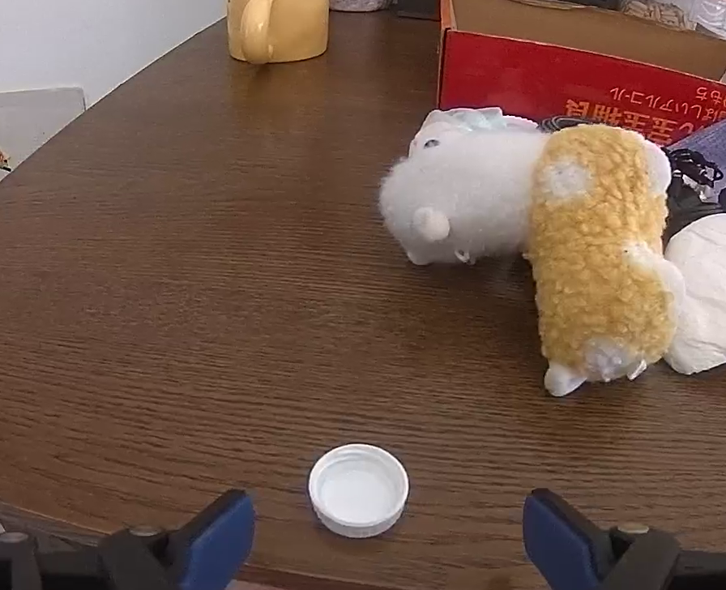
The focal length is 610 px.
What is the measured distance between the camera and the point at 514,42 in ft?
1.20

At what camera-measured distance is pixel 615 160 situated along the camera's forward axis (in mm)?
210

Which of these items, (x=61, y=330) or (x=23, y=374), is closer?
(x=23, y=374)

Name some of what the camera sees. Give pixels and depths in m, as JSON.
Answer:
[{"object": "small white bottle cap", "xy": [357, 489], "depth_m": 0.177}, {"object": "brown wooden table", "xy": [133, 265], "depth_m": 0.277}]

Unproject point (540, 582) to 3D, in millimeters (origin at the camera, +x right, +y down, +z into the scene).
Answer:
(53, 84, 159)

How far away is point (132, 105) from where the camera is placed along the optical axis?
448 millimetres

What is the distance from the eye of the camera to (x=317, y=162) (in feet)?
1.19

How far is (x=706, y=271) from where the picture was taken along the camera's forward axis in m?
0.24

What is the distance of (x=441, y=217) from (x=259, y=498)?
124mm

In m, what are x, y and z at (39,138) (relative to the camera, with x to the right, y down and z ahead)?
(-0.625, -0.315, 1.026)

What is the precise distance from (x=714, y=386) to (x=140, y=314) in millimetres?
248

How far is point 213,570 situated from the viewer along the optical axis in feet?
0.34

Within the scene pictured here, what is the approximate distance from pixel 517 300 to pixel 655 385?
0.07m

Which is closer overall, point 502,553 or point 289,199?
point 502,553

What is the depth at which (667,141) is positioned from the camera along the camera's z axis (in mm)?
392

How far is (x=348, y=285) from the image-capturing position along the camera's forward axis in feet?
0.88

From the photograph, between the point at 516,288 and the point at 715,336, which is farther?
the point at 516,288
